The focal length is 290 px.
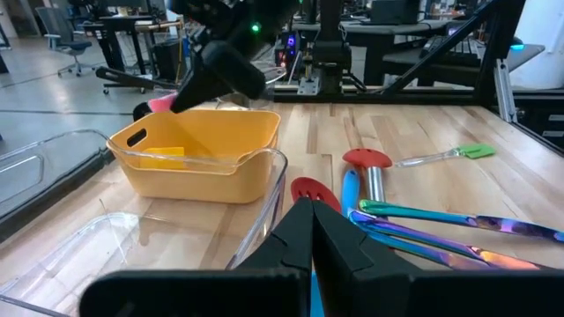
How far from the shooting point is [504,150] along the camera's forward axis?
0.477 meters

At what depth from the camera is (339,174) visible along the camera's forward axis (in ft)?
1.366

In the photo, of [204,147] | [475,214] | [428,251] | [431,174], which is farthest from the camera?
[204,147]

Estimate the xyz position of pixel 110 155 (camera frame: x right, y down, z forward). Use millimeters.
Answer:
(-293, -10, 477)

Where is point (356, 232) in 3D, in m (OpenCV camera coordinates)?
(0.019, 0.019, 0.076)

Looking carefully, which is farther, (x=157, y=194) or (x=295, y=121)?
(x=295, y=121)

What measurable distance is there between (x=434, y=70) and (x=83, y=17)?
187.57 inches

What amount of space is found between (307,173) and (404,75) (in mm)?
455

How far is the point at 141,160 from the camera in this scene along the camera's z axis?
365mm

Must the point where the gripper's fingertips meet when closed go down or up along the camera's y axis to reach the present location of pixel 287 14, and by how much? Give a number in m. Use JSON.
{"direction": "up", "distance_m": 0.176}

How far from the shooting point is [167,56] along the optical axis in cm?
348.5

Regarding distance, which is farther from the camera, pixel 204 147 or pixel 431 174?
pixel 204 147

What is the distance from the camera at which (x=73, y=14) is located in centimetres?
385.4

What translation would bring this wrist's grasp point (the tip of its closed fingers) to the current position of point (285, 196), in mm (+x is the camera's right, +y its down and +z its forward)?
(-8, 27, 259)

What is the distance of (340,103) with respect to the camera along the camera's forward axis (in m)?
0.709

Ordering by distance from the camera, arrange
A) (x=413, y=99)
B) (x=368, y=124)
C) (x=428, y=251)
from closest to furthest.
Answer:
(x=428, y=251)
(x=368, y=124)
(x=413, y=99)

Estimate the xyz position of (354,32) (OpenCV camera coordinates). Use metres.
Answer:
(0.262, -0.482, 1.061)

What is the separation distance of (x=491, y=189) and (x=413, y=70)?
416mm

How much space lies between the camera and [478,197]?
1.176ft

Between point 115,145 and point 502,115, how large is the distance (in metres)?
0.737

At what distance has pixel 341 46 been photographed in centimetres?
65.8

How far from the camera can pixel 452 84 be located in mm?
794

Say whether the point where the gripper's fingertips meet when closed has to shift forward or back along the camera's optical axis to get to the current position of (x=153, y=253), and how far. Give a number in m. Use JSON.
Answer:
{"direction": "forward", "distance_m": 0.183}

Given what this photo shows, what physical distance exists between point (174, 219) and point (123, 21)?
154.00 inches

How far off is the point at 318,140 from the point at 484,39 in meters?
0.474

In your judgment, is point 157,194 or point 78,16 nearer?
point 157,194

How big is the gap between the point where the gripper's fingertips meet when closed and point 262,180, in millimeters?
251
